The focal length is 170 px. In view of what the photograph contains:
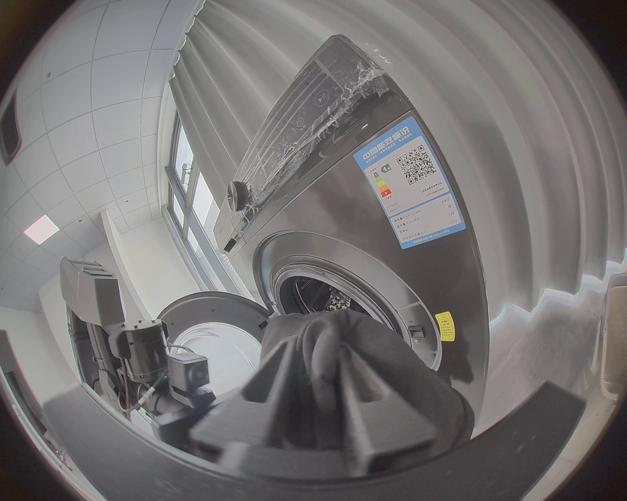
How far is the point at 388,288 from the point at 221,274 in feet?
8.976

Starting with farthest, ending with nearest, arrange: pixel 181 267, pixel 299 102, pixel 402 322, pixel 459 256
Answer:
pixel 181 267, pixel 402 322, pixel 299 102, pixel 459 256

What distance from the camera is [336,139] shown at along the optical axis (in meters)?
0.150

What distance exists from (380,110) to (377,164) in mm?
51

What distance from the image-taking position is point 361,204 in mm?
173

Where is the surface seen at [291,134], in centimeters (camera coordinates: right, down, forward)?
(-2.6, -13.5, 17.3)

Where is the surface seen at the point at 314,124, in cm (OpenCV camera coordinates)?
(0.0, -12.9, 14.9)

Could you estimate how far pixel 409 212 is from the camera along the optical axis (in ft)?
0.477

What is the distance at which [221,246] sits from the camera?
478 millimetres

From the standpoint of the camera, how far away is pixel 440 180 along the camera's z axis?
0.117 meters

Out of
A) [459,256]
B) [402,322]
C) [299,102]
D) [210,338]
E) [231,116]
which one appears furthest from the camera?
[231,116]

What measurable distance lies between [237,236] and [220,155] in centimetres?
86.9

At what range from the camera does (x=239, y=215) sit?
1.057 feet

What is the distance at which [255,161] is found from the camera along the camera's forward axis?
23.7cm

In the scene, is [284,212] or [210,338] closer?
[284,212]

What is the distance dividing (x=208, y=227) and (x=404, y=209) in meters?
2.710

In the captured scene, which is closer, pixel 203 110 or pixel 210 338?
pixel 210 338

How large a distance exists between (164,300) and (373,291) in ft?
12.616

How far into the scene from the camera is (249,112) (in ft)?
2.234

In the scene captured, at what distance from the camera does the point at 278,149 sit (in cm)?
19.5

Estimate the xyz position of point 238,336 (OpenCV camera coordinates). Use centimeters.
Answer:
(-20.8, 23.8, 41.3)

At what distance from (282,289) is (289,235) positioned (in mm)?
184
